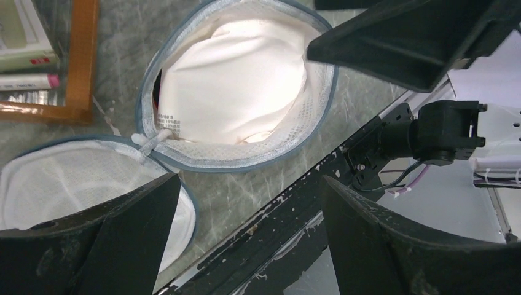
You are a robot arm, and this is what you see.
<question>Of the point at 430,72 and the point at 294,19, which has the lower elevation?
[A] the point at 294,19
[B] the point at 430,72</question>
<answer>[A]</answer>
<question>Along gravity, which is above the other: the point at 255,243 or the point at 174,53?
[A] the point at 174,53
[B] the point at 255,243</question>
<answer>[A]</answer>
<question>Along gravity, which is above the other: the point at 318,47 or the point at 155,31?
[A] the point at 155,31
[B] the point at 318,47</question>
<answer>[B]</answer>
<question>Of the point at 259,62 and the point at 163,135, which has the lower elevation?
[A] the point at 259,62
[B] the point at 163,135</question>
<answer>[B]</answer>
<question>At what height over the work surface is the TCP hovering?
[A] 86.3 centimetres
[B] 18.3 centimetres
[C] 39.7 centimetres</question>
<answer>[B]</answer>
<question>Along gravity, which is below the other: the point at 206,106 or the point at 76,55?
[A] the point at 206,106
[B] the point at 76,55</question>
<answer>[B]</answer>
